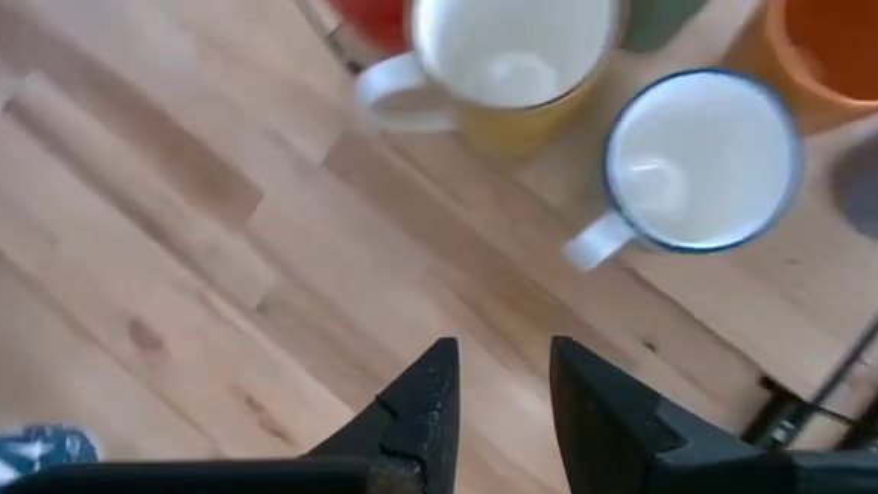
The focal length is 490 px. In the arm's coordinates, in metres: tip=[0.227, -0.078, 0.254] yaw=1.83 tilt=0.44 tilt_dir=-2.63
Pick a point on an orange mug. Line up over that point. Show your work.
Orange mug: at (840, 52)
Where the gripper would land: (514, 321)
Gap right in the picture ~ 0.189 m
Gap up in the picture ~ 0.159 m
Picture right, in the arm's axes = (cos(yaw), sin(yaw)) = (cos(1.83), sin(1.83)) = (-0.256, 0.967)
Picture up, in the arm's axes = (-sin(yaw), cos(yaw)) = (-0.967, -0.256)
Move = gap right * picture right + gap up * picture up = 0.189 * (-0.256, 0.967) + 0.159 * (-0.967, -0.256) = (-0.202, 0.142) m
Goal = tip + move = (0.227, -0.078) + (-0.202, 0.142) = (0.025, 0.064) m
Length of the move = sqrt((-0.202)**2 + 0.142**2) = 0.247 m
Already lined up (within 0.02 m)? 0.247 >= 0.02, so no
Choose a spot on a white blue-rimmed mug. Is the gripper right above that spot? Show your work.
White blue-rimmed mug: at (702, 161)
Where the gripper would land: (514, 321)
Gap right in the picture ~ 0.106 m
Gap up in the picture ~ 0.093 m
Picture right, in the arm's axes = (cos(yaw), sin(yaw)) = (cos(1.83), sin(1.83)) = (-0.256, 0.967)
Picture up, in the arm's axes = (-sin(yaw), cos(yaw)) = (-0.967, -0.256)
Move = gap right * picture right + gap up * picture up = 0.106 * (-0.256, 0.967) + 0.093 * (-0.967, -0.256) = (-0.117, 0.079) m
Goal = tip + move = (0.227, -0.078) + (-0.117, 0.079) = (0.110, 0.001) m
Length of the move = sqrt((-0.117)**2 + 0.079**2) = 0.141 m
Lined up (within 0.02 m)? 0.141 >= 0.02, so no
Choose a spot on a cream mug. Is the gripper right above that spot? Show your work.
Cream mug: at (509, 53)
Where the gripper would land: (514, 321)
Gap right in the picture ~ -0.001 m
Gap up in the picture ~ 0.124 m
Picture right, in the arm's axes = (cos(yaw), sin(yaw)) = (cos(1.83), sin(1.83)) = (-0.256, 0.967)
Picture up, in the arm's axes = (-sin(yaw), cos(yaw)) = (-0.967, -0.256)
Move = gap right * picture right + gap up * picture up = -0.001 * (-0.256, 0.967) + 0.124 * (-0.967, -0.256) = (-0.120, -0.033) m
Goal = tip + move = (0.227, -0.078) + (-0.120, -0.033) = (0.107, -0.111) m
Length of the move = sqrt((-0.120)**2 + (-0.033)**2) = 0.124 m
Lined up (within 0.02 m)? 0.124 >= 0.02, so no
